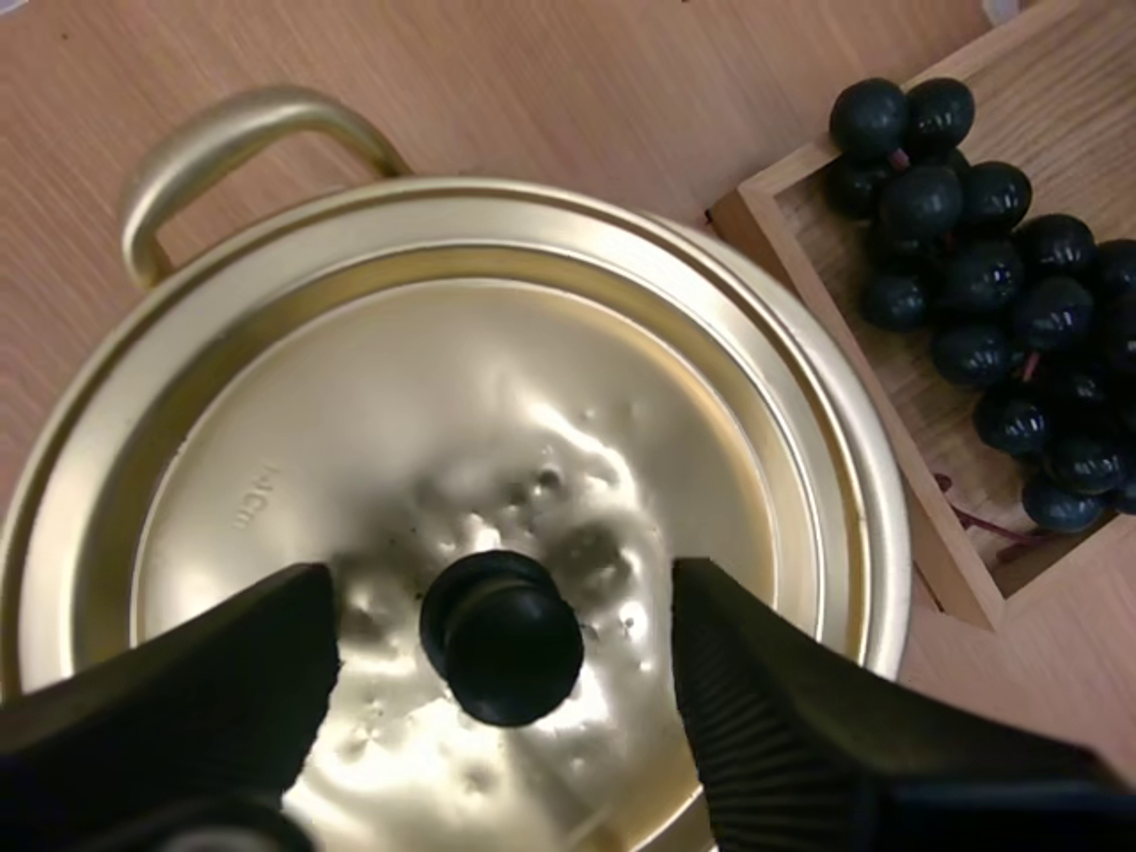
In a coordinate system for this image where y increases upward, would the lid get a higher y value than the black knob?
yes
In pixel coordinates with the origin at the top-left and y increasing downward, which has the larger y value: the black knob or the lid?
the black knob
